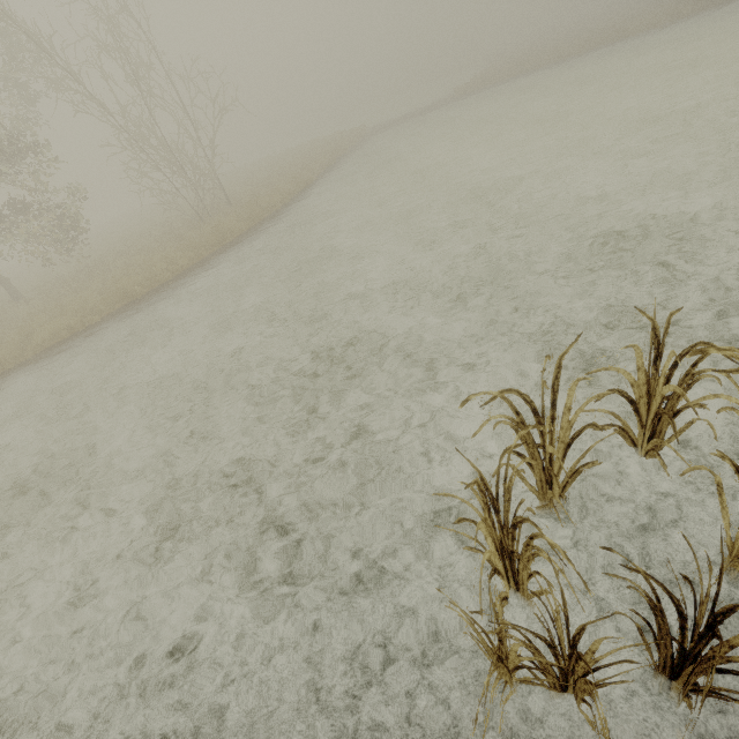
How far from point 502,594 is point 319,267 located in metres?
8.75

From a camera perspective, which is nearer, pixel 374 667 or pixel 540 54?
pixel 374 667

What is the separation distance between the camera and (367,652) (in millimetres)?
2840

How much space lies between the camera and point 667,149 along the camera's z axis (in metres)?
8.52

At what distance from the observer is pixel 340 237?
11.2 meters

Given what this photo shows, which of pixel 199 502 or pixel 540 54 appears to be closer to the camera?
pixel 199 502

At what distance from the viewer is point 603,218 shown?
6.94 meters

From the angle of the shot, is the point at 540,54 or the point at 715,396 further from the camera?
the point at 540,54

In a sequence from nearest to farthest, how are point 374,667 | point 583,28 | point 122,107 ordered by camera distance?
1. point 374,667
2. point 122,107
3. point 583,28

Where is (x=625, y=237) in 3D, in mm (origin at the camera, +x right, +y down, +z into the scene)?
(4286, -2215, 6191)

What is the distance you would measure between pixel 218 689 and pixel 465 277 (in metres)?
6.53

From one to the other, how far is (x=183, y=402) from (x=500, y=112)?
21.3 metres

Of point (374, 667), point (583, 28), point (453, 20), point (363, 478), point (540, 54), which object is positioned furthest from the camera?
point (453, 20)

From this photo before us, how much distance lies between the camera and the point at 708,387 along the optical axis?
3617 mm

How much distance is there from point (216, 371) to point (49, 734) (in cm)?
508

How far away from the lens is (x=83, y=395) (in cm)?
831

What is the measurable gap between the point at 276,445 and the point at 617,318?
15.6 feet

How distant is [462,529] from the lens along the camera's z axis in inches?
131

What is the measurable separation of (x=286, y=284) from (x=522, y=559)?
28.3ft

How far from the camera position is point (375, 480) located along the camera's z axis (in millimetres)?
4035

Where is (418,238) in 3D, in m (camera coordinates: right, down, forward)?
(1.22, -3.26, 9.19)

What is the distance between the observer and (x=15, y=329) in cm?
1391
